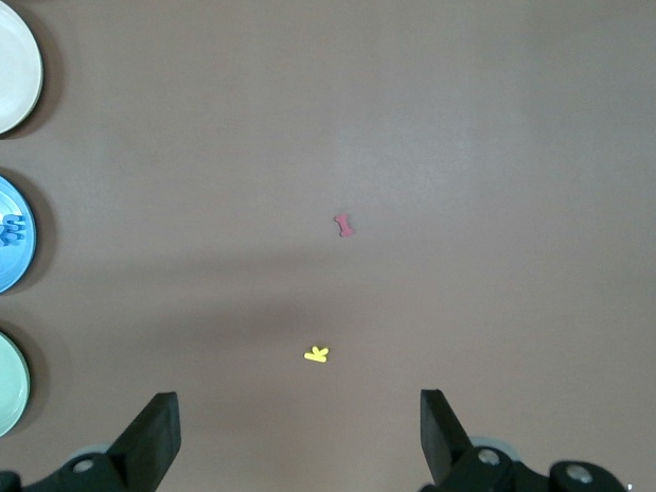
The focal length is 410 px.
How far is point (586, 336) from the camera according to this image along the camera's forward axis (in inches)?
24.02

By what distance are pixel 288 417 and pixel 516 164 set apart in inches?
20.07

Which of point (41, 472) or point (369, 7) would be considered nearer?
point (369, 7)

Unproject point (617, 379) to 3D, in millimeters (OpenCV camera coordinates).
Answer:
(438, 202, 615)

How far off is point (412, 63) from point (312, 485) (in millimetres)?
659

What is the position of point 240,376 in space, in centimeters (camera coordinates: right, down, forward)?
(-13.6, 20.2, 63.1)

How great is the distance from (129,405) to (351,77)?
0.603 m

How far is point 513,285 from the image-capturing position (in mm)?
606

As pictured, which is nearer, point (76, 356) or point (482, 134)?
point (482, 134)

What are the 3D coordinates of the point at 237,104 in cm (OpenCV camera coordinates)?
(-13.0, -20.4, 59.0)

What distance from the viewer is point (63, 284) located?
624 mm

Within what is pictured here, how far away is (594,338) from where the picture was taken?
2.002ft

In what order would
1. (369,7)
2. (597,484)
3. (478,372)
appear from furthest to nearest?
(478,372), (369,7), (597,484)

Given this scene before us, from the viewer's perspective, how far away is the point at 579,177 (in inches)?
23.11

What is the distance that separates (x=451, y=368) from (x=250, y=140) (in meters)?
0.454

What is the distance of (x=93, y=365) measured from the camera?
2.087 feet

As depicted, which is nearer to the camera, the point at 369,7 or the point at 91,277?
the point at 369,7

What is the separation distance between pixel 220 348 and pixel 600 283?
577mm

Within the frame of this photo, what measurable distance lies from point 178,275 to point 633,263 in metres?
0.675

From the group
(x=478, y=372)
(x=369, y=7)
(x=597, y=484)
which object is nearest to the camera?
(x=597, y=484)

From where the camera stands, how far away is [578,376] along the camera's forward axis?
0.617m

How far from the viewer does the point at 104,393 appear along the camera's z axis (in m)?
0.640

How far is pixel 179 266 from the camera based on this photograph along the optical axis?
61.6cm
